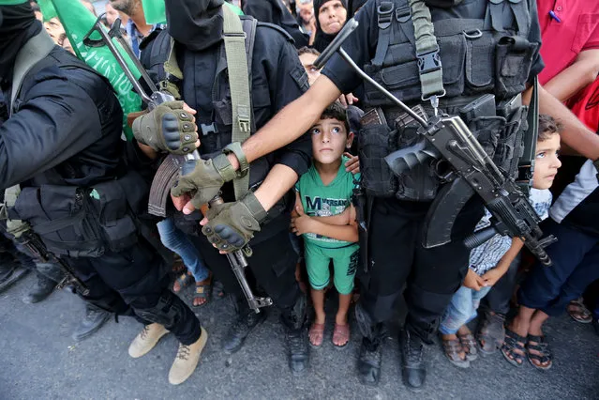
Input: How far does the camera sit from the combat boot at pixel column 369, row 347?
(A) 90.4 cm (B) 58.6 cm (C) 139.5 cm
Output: C
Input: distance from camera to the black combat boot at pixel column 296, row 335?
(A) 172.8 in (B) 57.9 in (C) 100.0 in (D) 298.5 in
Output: B
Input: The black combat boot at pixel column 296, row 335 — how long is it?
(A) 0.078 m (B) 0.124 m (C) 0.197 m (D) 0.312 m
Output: D
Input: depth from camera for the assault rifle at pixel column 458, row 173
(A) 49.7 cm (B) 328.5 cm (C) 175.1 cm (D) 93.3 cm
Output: D
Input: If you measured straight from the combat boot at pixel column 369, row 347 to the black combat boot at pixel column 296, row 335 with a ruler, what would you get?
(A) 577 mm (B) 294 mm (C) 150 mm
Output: B
